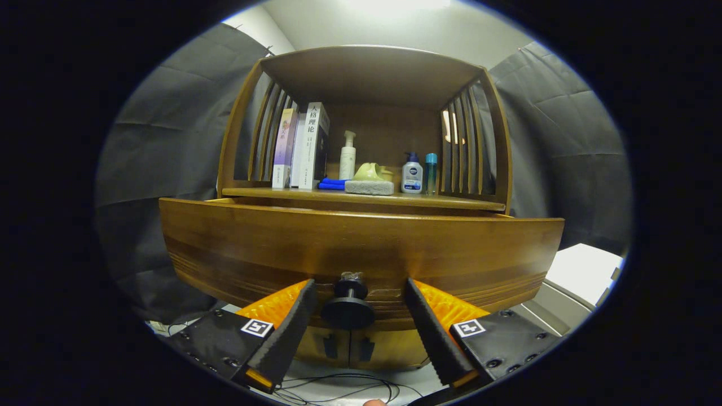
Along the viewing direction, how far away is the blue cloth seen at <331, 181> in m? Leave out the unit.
0.446
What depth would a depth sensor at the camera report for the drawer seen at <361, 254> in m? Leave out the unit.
0.146
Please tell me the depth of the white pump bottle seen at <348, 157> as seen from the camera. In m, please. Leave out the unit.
0.499
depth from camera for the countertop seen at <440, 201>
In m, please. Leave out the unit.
0.270
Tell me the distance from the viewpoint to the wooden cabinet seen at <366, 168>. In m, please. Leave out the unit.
0.285
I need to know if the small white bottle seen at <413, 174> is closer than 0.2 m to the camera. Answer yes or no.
No
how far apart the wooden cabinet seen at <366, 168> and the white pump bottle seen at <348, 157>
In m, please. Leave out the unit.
0.240
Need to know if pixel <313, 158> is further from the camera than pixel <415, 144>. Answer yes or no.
No
